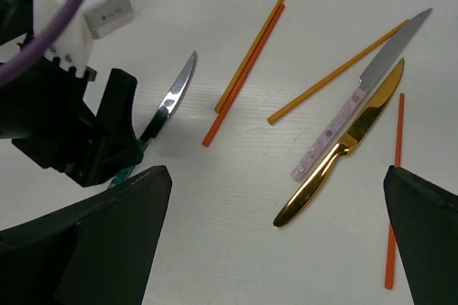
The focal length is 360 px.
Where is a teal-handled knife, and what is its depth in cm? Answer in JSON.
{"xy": [172, 100], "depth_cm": 41.3}
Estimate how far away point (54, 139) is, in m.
0.273
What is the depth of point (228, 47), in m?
0.418
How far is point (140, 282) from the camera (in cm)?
12.0
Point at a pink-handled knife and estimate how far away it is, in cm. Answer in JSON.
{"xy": [397, 43], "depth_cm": 37.9}
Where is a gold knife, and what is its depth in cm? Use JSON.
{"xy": [347, 143], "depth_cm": 35.8}
